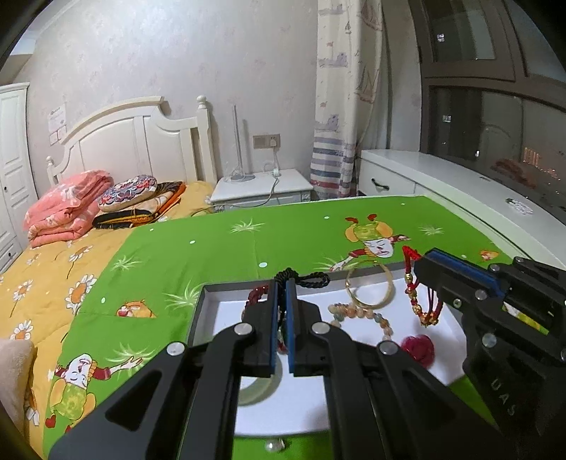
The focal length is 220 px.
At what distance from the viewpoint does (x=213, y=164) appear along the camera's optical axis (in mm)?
1312

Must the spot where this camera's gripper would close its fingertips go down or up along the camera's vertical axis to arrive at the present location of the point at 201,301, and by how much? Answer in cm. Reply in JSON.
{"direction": "down", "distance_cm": 4.4}

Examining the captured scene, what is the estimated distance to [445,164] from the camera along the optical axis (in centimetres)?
69.5

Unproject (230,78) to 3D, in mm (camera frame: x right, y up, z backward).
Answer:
(-318, 961, -1083)

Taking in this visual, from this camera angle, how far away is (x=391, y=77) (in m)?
0.758

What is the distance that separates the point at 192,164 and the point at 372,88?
1.123 m

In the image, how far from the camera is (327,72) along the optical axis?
3.001 feet

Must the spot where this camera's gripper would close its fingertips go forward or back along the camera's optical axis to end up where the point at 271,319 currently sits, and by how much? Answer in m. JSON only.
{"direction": "back", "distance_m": 0.044}

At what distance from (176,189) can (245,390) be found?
47.83 inches

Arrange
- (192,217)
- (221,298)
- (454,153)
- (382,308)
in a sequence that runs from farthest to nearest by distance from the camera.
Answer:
(454,153)
(192,217)
(221,298)
(382,308)

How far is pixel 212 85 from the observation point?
3.567 feet

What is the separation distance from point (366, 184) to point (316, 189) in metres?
0.322

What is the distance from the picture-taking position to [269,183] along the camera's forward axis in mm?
1174

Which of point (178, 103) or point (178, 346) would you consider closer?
point (178, 346)

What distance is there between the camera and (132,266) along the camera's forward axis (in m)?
0.329

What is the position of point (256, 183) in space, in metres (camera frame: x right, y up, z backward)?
(-0.141, 0.274, -1.193)

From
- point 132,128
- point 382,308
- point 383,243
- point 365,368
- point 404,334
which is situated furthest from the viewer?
point 132,128

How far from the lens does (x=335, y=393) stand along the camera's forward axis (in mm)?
49

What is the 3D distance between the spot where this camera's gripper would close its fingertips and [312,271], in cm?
18.1

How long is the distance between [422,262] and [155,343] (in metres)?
0.274

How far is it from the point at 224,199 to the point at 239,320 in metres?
0.889

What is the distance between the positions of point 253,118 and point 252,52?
46.9 centimetres

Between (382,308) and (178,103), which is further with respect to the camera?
(178,103)

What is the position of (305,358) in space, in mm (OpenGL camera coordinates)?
(8, -45, -68)

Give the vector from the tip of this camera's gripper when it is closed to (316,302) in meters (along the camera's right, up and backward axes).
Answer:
(0.041, -0.048, -0.120)

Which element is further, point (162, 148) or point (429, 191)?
point (162, 148)

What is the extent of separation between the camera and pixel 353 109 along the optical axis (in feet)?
2.546
